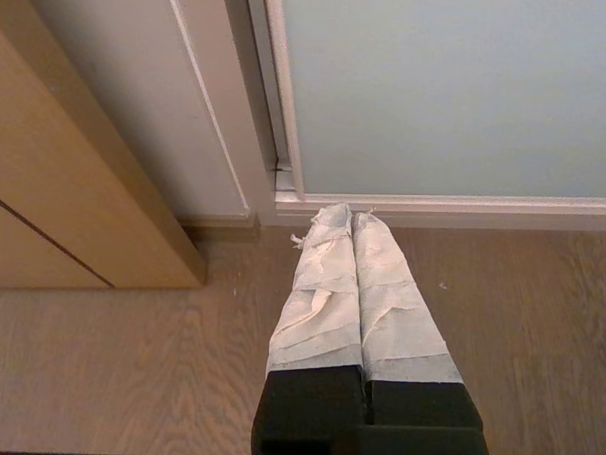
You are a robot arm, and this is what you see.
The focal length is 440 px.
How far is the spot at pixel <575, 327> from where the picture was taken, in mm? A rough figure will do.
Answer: 702 mm from the camera.
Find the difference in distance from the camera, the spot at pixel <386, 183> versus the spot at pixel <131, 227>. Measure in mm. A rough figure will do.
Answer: By about 175 mm.
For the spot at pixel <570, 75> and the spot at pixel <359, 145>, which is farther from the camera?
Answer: It would be the spot at pixel <359, 145>.
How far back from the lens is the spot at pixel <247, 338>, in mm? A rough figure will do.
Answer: Roughly 723 mm from the viewpoint.
